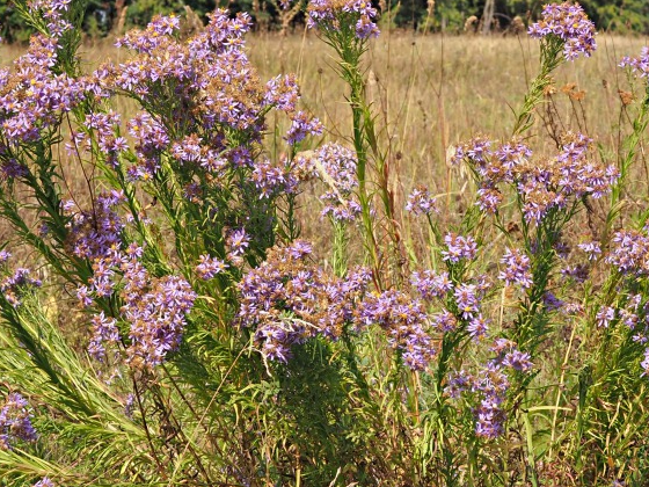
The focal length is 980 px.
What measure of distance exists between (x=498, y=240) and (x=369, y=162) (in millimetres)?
1550

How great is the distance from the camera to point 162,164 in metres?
2.63

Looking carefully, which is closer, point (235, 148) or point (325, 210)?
point (235, 148)

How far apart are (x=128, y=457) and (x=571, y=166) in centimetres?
149

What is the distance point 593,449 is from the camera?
2879 millimetres

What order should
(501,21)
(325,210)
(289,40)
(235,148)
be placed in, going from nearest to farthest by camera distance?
1. (235,148)
2. (325,210)
3. (289,40)
4. (501,21)

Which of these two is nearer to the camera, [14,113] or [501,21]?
[14,113]

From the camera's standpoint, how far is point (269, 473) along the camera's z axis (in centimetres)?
288

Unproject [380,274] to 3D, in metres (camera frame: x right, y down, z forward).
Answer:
(0.18, 0.10, 3.07)

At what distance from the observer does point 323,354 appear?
248 centimetres

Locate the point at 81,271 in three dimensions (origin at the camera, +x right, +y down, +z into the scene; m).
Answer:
(-0.69, 0.08, 2.93)

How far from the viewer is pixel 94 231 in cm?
293

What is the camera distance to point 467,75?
38.2 ft

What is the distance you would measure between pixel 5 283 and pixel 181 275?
767mm

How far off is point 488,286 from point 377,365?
51 centimetres

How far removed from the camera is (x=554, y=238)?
8.28ft

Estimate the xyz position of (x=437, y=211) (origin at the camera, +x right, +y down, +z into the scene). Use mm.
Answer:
(368, -104, 3178)

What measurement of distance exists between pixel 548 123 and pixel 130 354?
2.53 metres

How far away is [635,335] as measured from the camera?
2.64 meters

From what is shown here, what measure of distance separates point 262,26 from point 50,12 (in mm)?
15121

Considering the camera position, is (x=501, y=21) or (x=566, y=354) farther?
(x=501, y=21)

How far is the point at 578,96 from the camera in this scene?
5.16 meters

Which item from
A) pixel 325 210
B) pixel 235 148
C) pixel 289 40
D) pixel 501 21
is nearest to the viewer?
pixel 235 148
